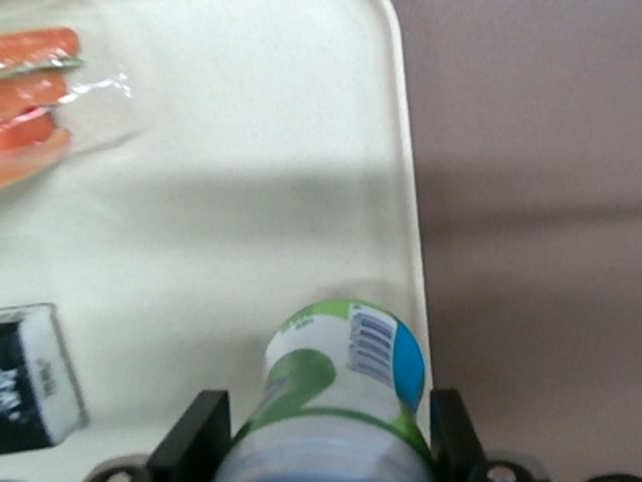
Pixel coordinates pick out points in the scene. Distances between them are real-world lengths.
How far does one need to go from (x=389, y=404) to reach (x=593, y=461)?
6.25 inches

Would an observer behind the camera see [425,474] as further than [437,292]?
No

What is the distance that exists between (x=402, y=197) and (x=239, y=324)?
0.086m

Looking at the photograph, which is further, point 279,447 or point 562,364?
point 562,364

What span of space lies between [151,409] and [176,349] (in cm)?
3.0

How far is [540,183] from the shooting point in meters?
0.233

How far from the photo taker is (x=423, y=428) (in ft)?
0.758

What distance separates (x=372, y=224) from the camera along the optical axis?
9.53 inches

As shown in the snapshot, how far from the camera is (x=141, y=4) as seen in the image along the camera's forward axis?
0.231 meters

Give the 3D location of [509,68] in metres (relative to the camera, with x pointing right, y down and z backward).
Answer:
(0.071, -0.065, -0.223)

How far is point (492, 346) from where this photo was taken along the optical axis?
0.253 metres

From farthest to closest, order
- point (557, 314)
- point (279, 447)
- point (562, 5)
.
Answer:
point (557, 314), point (562, 5), point (279, 447)

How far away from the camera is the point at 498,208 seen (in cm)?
23.8

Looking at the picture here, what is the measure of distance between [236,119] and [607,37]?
0.143 meters

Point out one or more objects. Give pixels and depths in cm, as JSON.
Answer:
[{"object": "green gum", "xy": [327, 455], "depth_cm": 12.6}]

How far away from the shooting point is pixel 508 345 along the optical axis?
25.1 centimetres

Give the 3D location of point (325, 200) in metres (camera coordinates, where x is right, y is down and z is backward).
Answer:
(0.002, -0.016, -0.242)

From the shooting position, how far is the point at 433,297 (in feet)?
0.821
